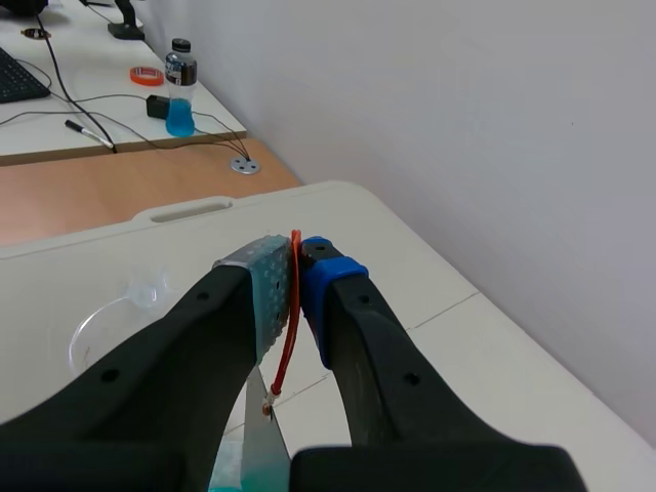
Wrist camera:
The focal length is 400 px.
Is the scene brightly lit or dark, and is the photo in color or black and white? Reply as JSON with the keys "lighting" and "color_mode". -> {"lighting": "bright", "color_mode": "color"}
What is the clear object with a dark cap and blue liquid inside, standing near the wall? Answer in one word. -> Bottle
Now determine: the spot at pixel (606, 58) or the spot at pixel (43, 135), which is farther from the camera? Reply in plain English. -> Between the spot at pixel (606, 58) and the spot at pixel (43, 135), the object deeper in the scene is the spot at pixel (43, 135).
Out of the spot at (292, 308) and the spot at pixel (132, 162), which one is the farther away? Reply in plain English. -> Between the spot at (292, 308) and the spot at pixel (132, 162), the greater distance from the camera belongs to the spot at pixel (132, 162).
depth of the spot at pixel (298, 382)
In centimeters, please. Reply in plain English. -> Along the camera's viewing axis, the spot at pixel (298, 382) is 37.3 centimeters out.
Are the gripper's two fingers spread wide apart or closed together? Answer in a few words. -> Closed together
